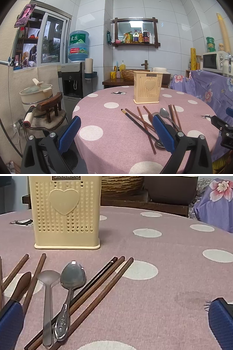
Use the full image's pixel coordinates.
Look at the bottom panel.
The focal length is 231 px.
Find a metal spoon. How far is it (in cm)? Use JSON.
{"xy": [70, 285], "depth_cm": 31.0}
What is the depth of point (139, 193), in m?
1.133
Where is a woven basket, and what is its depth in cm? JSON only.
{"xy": [122, 177], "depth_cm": 101.1}
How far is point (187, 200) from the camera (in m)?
0.932
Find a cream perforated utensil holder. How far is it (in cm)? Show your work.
Pixel: (66, 208)
Edge pixels: (32, 208), (99, 208)
Size in the image = 99 - 32 = 67 px
True size ≈ 12.9 cm
Depth = focal length * true size / size in the image = 231 * 12.9 / 67 = 44.5 cm
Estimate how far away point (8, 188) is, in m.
1.145
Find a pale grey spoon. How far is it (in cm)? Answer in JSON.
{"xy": [48, 293], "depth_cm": 29.0}
